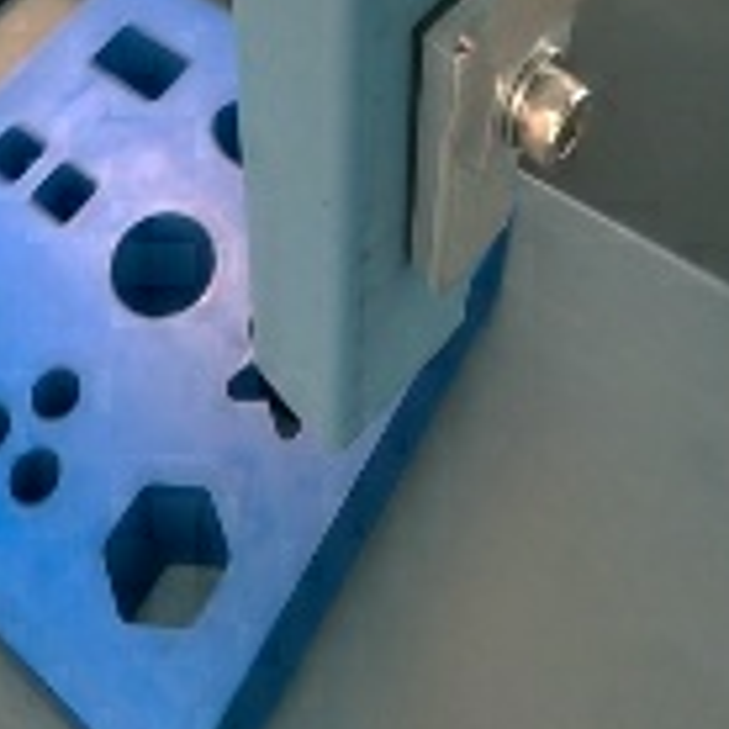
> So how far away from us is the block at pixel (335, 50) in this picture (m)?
The block at pixel (335, 50) sits about 0.102 meters away.
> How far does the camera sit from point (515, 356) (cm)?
Approximately 38.0 centimeters.
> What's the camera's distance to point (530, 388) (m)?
Approximately 0.372 meters.
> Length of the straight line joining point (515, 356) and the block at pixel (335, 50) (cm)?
Estimated: 28.8 centimeters.
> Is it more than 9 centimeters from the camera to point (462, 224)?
Yes
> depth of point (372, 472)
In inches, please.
Its depth is about 12.2 inches.
